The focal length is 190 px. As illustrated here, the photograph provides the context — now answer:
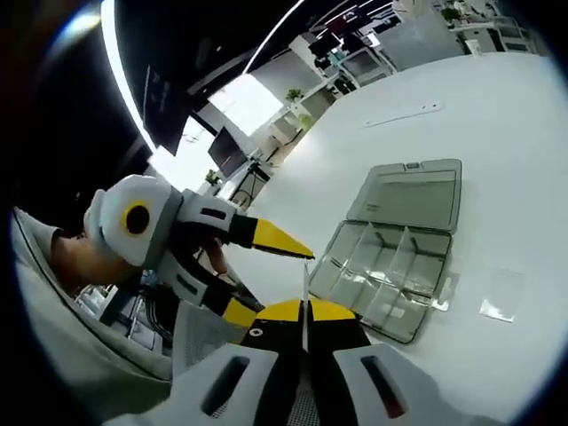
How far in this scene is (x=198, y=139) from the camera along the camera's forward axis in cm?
373.0

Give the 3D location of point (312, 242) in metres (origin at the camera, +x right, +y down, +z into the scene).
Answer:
(0.030, 0.053, 0.369)

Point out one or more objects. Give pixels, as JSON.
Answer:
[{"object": "clear compartment fixture", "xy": [399, 266]}]

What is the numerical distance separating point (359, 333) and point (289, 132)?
5.006 metres

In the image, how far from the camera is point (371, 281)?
227mm

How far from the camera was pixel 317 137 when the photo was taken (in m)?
0.808

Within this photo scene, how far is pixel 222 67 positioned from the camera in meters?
3.167

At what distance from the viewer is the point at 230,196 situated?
811 mm

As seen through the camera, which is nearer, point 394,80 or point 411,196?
point 411,196

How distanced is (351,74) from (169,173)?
13.528 ft

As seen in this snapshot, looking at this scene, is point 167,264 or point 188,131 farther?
point 188,131

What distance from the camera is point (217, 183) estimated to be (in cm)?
276.4

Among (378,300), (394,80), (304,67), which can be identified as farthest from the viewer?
(304,67)

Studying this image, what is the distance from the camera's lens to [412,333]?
0.473ft

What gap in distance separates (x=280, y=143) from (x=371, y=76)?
3512mm

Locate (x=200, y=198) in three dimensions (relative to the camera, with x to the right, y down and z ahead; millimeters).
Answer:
(-89, -16, 154)

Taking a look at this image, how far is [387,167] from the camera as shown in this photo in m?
0.285

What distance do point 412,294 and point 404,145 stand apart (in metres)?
0.315
